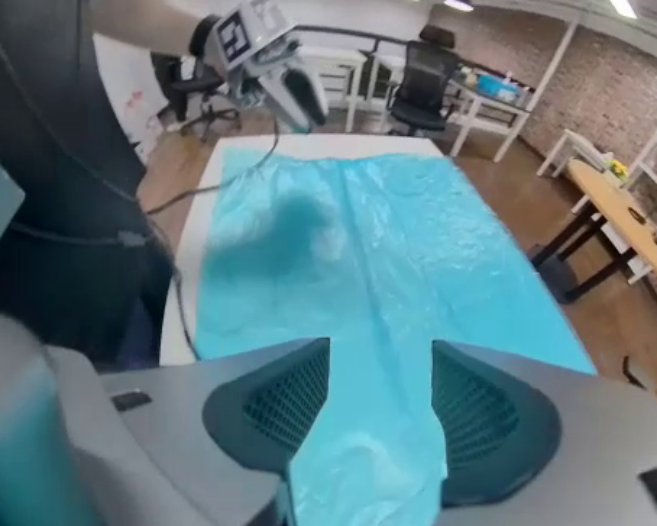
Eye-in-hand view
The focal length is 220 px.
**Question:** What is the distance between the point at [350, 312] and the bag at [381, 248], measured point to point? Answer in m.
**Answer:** My estimate is 0.117 m.

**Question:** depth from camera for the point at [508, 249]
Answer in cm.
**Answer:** Its depth is about 33.6 cm.

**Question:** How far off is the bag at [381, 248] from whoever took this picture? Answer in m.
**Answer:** It's 0.344 m away.

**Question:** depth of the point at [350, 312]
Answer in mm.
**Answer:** Depth: 290 mm.

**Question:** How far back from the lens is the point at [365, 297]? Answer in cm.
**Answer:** 30.1 cm or so.

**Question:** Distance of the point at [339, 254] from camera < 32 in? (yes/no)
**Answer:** Yes.

